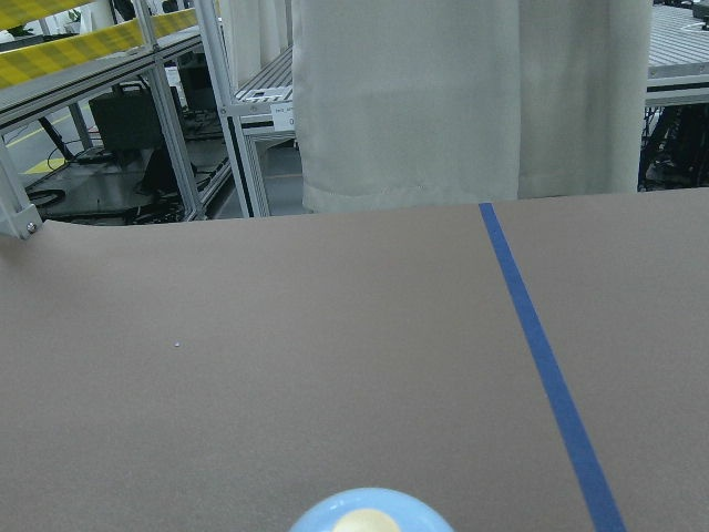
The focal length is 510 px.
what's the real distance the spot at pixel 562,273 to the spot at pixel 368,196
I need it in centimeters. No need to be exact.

73 cm

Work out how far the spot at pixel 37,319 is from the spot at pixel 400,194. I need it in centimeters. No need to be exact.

78 cm

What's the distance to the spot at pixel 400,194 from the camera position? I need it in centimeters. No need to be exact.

104 cm

